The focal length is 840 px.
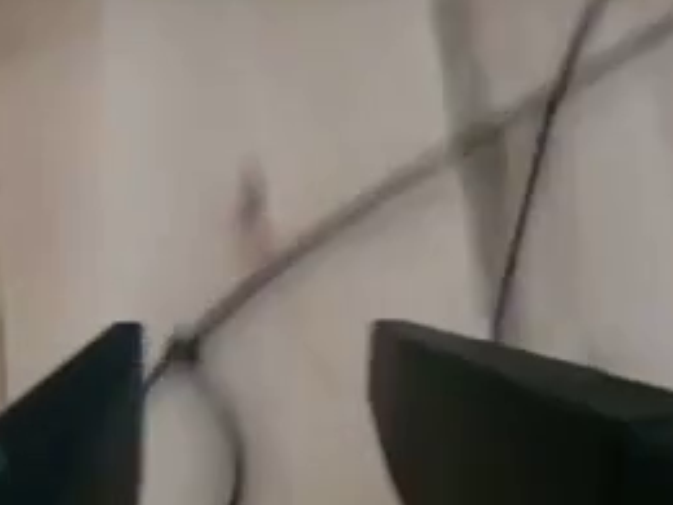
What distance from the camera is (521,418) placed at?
0.080 meters

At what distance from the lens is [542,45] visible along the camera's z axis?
0.215m

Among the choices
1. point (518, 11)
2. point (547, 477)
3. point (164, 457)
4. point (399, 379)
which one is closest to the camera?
point (547, 477)

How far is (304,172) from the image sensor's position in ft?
0.695

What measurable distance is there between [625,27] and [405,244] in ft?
0.244

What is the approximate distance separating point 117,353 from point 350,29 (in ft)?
0.500

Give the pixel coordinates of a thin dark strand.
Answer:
(239, 467)

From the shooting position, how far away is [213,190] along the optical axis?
0.213 m

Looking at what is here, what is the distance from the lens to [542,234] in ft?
0.658

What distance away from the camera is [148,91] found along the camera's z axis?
225mm

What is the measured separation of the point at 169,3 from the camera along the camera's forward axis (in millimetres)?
233

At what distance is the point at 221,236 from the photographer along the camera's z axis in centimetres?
20.9

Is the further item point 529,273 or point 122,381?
point 529,273

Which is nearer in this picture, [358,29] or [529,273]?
[529,273]

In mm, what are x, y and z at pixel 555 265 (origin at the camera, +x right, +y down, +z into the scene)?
(47, 3, 198)

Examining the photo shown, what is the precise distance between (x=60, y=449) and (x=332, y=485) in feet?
0.419

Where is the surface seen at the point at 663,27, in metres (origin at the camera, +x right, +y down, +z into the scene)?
(0.075, -0.054, 0.212)
